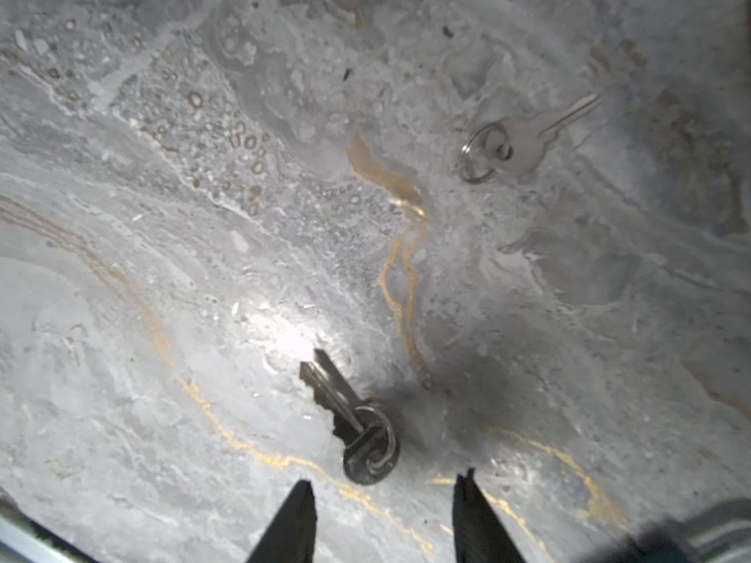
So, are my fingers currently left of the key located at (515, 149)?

yes

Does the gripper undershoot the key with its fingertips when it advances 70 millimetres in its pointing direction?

no

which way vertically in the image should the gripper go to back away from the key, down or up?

down

